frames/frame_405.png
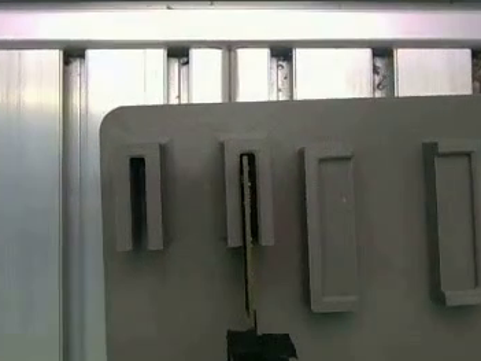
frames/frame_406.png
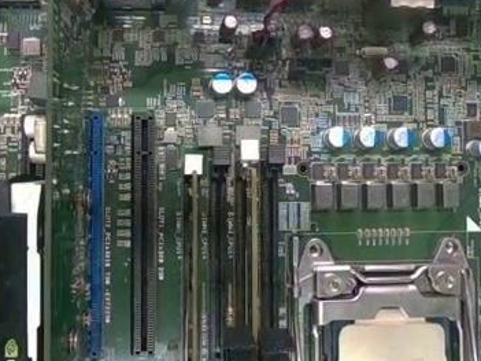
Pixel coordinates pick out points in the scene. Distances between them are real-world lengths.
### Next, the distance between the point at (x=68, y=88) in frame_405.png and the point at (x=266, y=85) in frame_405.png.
Looks like 7.6 cm.

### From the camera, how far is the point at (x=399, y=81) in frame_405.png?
21.1 cm.

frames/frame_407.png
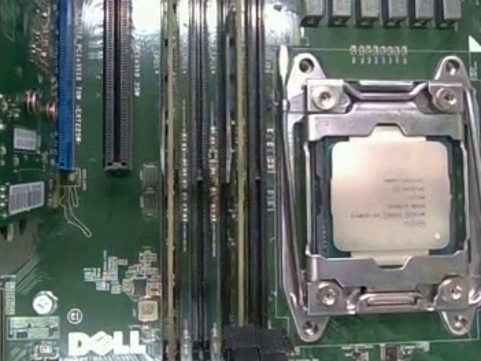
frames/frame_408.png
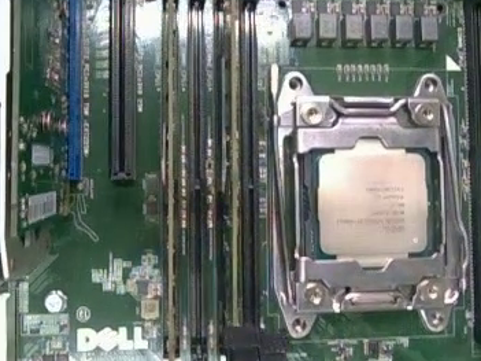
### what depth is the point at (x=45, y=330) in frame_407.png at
Its depth is about 18.8 cm.

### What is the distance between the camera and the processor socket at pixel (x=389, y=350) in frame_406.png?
I'd say 21.6 cm.

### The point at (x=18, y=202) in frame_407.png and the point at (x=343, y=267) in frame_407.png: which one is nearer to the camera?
The point at (x=18, y=202) in frame_407.png.

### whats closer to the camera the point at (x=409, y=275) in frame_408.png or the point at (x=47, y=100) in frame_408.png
The point at (x=47, y=100) in frame_408.png, I think.

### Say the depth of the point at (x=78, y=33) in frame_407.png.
I'd say 18.8 cm.

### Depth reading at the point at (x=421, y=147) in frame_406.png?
Approximately 22.4 cm.

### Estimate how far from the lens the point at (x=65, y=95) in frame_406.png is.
Approximately 14.9 cm.

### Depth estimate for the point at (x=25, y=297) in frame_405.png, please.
Around 20.4 cm.

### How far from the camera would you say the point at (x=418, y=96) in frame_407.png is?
Somewhere near 20.0 cm.

